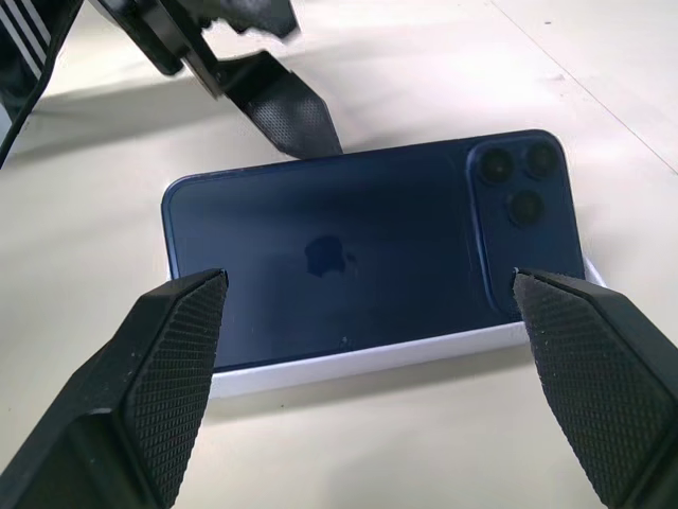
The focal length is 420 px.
true distance the surface at x=129, y=355 to the surface at x=467, y=368 (centimeters) = 13
the surface at x=589, y=315 camera distance (centimeters) = 7
camera-to-surface at x=558, y=191 distance (centimeters) = 17
the surface at x=129, y=355 camera depth (centimeters) = 6
the surface at x=467, y=368 z distance from camera (centimeters) = 16
more distant of the surface at x=120, y=151 / the surface at x=354, y=290 = surface at x=120, y=151
